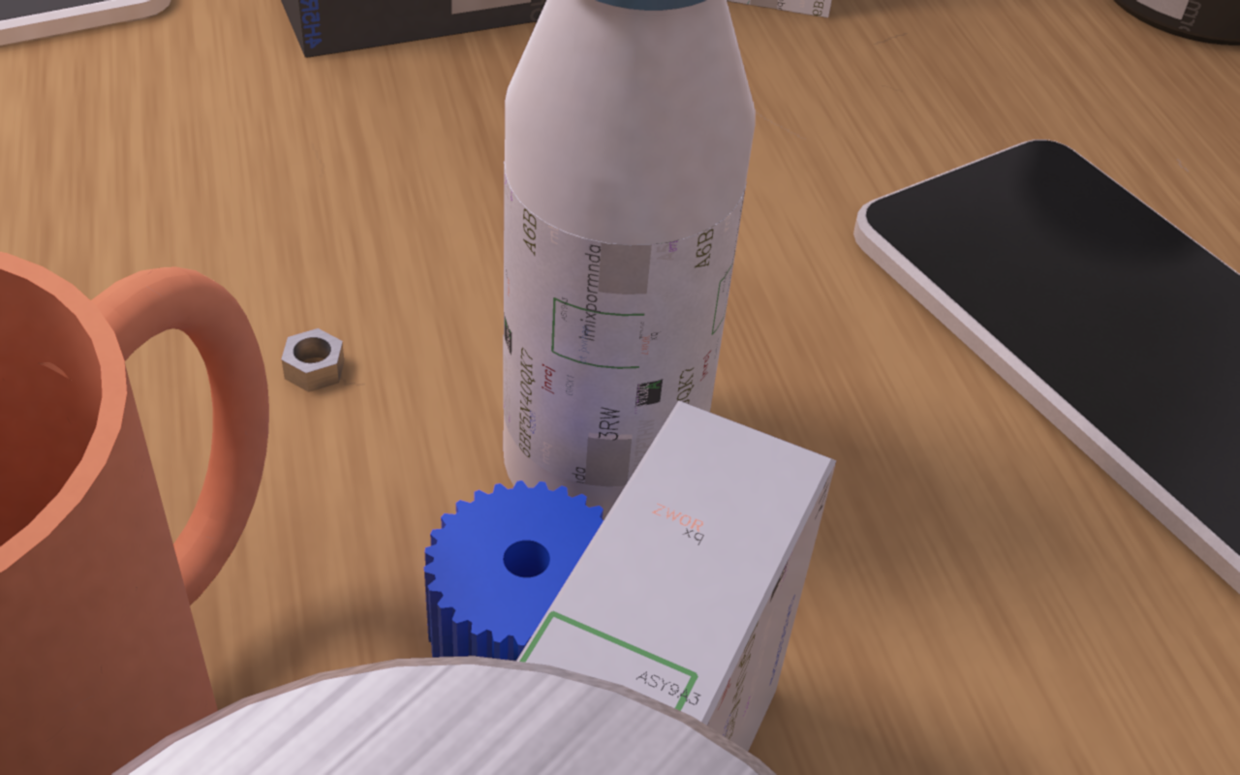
Question: From the camera's point of view, which is nearer: pixel [740, 248] or the mug at [107, 529]? Answer in a sentence.
Answer: Between the mug at [107, 529] and pixel [740, 248], the nearer to the camera turns out to be the mug at [107, 529].

Question: So how far away from us is the nut at [310, 349] in this picture, in cm? Answer in a sentence.
Answer: The estimated depth of the nut at [310, 349] from the camera is 33.7 centimeters.

Question: Compute the depth of pixel [56, 3] in camera coordinates. Use cm. Answer in a sentence.
Answer: The camera sees pixel [56, 3] at a depth of 42.3 centimeters.

Question: More than 20 centimeters between the camera and pixel [1078, 232]? Yes or no?
Answer: Yes.

